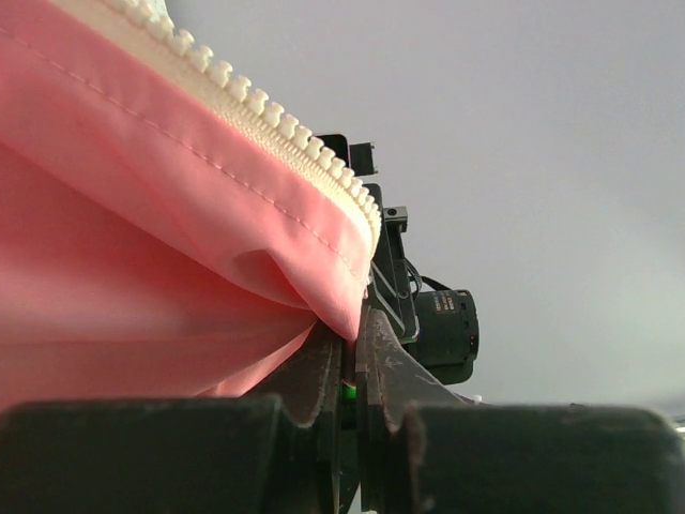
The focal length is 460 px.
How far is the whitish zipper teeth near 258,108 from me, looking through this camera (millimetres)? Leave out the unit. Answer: 98
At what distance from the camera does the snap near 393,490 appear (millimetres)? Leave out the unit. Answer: Snap not found.
